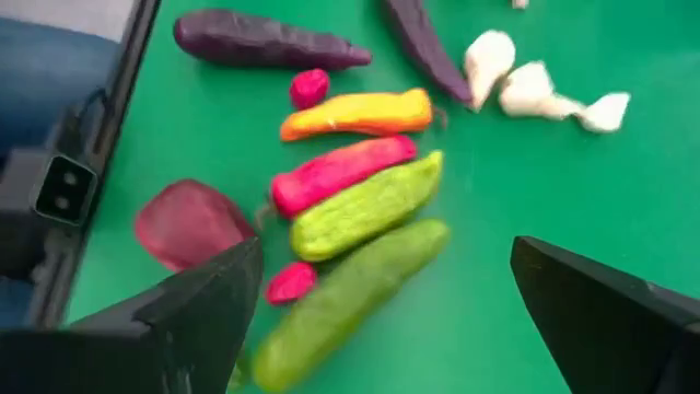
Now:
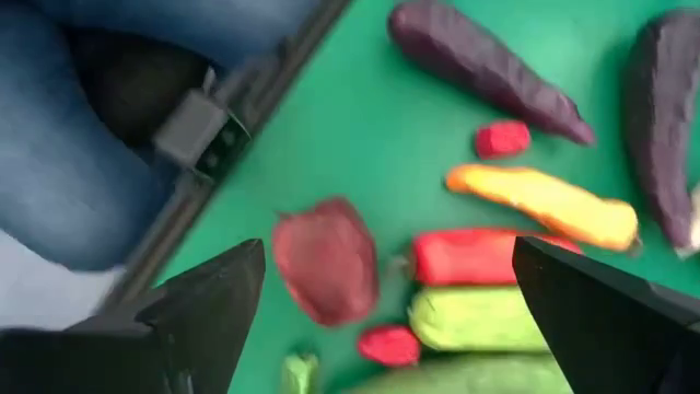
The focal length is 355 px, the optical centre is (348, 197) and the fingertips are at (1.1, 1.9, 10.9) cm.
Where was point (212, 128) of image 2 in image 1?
[45, 171]
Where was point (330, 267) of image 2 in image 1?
[195, 232]
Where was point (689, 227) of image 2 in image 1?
[468, 85]
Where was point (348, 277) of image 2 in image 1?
[215, 233]
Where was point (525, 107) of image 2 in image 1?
[308, 54]
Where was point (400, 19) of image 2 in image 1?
[183, 32]
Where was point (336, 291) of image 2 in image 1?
[209, 248]
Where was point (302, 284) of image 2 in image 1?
[173, 253]
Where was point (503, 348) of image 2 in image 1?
[372, 232]
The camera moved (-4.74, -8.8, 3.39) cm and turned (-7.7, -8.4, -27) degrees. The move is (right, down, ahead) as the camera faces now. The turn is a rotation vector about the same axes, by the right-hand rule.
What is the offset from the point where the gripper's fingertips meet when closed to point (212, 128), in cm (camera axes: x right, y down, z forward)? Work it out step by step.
Same point in image 1: (45, 171)
Lens distortion: small
With the camera's turn undone = (45, 171) rotated by (7.7, 8.4, 27) degrees = (165, 12)
Parallax in y = 12 - 128 = -116 px
Pixels from centre = 12 - 197 = -185 px
Depth = (focal length * move down - pixels from centre * move ahead) / parallax = (355 * (-8.8) - (-185) * 3.39) / (-116) = (-3124 - (-627.15)) / (-116) = -2496.85 / (-116) = 21.5 cm
Right of the camera = (x - centre x) * depth / focal length = (212 - 348) * 21.5 / 355 = -8.2 cm
Down from the camera = (y - centre y) * depth / focal length = (128 - 197) * 21.5 / 355 = -4.2 cm
Offset = (right, down, depth) - fingertips = (-8.2, -4.2, 21.5) - (1.1, 1.9, 10.9) = (-9.3, -6.1, 10.6) cm
Between the fingers? no
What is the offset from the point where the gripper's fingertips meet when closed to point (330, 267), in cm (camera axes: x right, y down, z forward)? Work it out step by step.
Same point in image 1: (195, 232)
Lens distortion: small
With the camera's turn undone = (195, 232) rotated by (7.7, 8.4, 27) degrees = (262, 127)
Parallax in y = 127 - 267 = -140 px
Pixels from centre = 127 - 197 = -70 px
Depth = (focal length * move down - pixels from centre * move ahead) / parallax = (355 * (-8.8) - (-70) * 3.39) / (-140) = (-3124 - (-237.3)) / (-140) = -2886.7 / (-140) = 20.6 cm
Right of the camera = (x - centre x) * depth / focal length = (330 - 348) * 20.6 / 355 = -1.0 cm
Down from the camera = (y - centre y) * depth / focal length = (267 - 197) * 20.6 / 355 = 4.1 cm
Offset = (right, down, depth) - fingertips = (-1.0, 4.1, 20.6) - (1.1, 1.9, 10.9) = (-2.1, 2.2, 9.7) cm
Between the fingers? no
